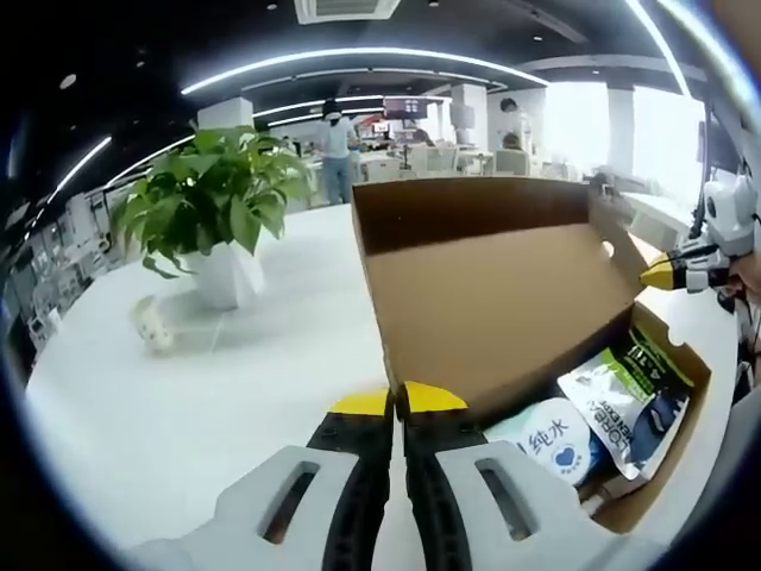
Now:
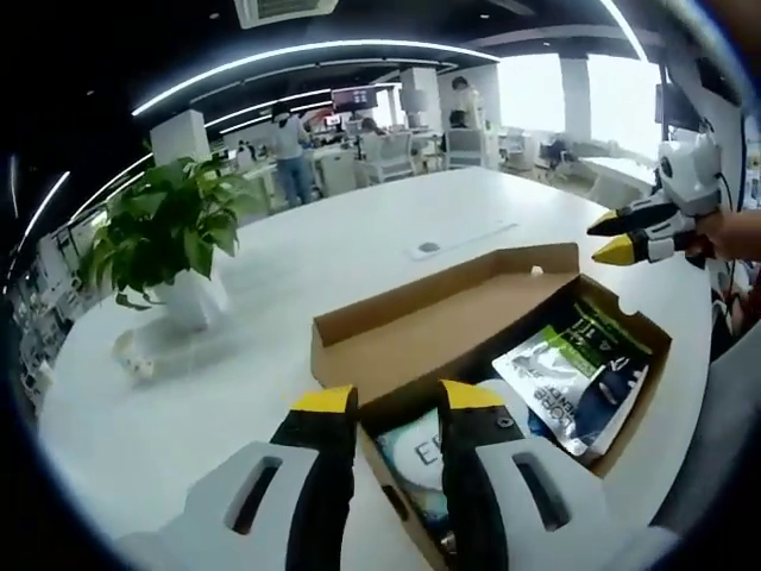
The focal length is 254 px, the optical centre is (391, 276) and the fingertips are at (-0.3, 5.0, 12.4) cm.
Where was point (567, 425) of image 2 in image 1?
[623, 449]
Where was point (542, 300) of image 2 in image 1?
[606, 322]
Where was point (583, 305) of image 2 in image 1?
[636, 332]
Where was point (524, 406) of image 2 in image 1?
[586, 427]
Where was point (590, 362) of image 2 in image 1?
[643, 388]
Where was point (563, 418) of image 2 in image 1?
[619, 441]
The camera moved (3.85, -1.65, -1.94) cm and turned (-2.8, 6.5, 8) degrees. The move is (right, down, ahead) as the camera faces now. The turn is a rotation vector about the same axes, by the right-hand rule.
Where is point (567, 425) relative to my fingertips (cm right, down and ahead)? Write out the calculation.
Same point in image 1: (623, 449)
Lens distortion: too large to triangulate
Estimated depth ≈ 13.1 cm
Right of the camera ≈ 13.3 cm
Down from the camera ≈ 11.3 cm
Offset = (right, down, depth) − fingertips = (13.3, 11.3, 13.1) − (-0.3, 5.0, 12.4) = (13.6, 6.3, 0.7) cm
Between the fingers? no
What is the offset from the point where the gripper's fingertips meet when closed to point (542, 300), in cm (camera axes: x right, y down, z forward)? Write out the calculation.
Same point in image 1: (606, 322)
Lens distortion: too large to triangulate
Estimated depth ≈ 21.9 cm
Right of the camera ≈ 15.1 cm
Down from the camera ≈ 2.4 cm
Offset = (right, down, depth) − fingertips = (15.1, 2.4, 21.9) − (-0.3, 5.0, 12.4) = (15.4, -2.6, 9.5) cm
Between the fingers? no
